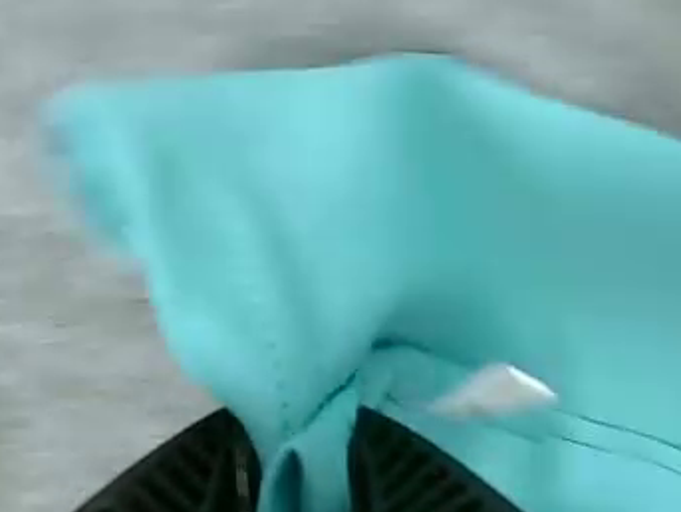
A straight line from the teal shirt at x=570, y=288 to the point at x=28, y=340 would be 11.3 centimetres long.
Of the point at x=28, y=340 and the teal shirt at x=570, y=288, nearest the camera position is the teal shirt at x=570, y=288.
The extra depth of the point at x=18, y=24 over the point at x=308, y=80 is 2.6 centimetres.
